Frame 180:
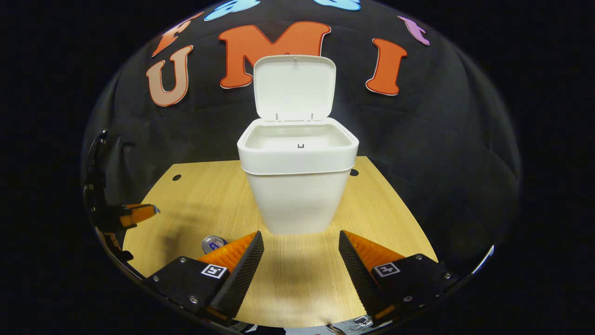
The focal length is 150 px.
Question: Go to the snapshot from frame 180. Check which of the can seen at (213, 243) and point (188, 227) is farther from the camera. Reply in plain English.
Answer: Point (188, 227), by depth.

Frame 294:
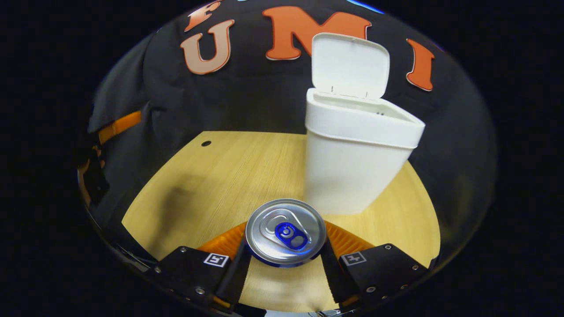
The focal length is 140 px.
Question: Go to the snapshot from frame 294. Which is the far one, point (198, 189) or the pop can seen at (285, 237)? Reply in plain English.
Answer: Point (198, 189), it's more distant.

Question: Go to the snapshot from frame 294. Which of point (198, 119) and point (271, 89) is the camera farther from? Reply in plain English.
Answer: Point (198, 119) is the more distant one.

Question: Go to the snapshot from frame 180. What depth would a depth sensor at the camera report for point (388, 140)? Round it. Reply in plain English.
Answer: 60 centimetres.

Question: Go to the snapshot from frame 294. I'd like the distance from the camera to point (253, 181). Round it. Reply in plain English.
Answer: 41 centimetres, roughly.

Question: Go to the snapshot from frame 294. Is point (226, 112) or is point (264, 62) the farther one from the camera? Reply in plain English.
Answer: Point (226, 112), I'd say.

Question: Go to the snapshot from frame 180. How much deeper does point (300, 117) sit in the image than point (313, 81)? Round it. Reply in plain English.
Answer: Around 7 centimetres deeper.

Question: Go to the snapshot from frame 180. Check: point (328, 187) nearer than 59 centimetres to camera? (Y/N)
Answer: Y

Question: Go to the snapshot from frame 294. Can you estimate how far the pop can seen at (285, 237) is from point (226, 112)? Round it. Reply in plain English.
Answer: My estimate is 60 centimetres.

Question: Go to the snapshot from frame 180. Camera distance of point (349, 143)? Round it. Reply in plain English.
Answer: I'd say 23 centimetres.

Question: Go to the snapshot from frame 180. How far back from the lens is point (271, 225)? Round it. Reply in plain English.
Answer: Estimated at 32 centimetres.

